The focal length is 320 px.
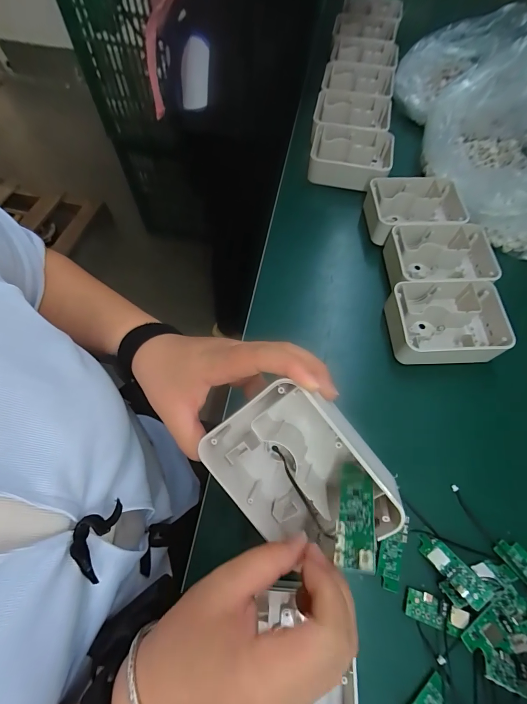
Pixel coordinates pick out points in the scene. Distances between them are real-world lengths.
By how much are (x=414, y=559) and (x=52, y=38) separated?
242.5cm

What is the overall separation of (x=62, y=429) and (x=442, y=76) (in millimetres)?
838

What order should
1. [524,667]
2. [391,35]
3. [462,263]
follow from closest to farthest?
[524,667] → [462,263] → [391,35]

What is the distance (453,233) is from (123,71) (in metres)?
0.995

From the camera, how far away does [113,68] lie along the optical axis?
0.935 m

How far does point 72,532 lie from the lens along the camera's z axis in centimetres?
19.2

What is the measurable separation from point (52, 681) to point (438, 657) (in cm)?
29.7

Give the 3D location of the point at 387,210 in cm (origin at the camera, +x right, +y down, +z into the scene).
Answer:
(18.0, -20.2, 49.0)

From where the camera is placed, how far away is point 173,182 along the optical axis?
45.82 inches

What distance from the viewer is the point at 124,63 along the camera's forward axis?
92.5 cm

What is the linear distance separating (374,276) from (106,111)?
1.077 meters

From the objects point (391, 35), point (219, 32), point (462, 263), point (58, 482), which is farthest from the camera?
point (391, 35)

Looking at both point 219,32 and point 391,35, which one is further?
point 391,35

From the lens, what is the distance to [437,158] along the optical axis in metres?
0.531

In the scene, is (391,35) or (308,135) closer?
(308,135)

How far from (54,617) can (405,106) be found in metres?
0.814

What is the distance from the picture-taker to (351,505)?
8.03 inches

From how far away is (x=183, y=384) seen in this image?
0.242 metres

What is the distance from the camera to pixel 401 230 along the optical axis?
461mm

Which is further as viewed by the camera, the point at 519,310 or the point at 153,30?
the point at 153,30

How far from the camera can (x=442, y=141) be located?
20.48 inches

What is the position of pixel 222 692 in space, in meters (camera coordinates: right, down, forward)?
(-0.021, 0.168, 0.145)

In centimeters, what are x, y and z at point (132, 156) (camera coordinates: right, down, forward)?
(-45.9, -66.4, 116.5)
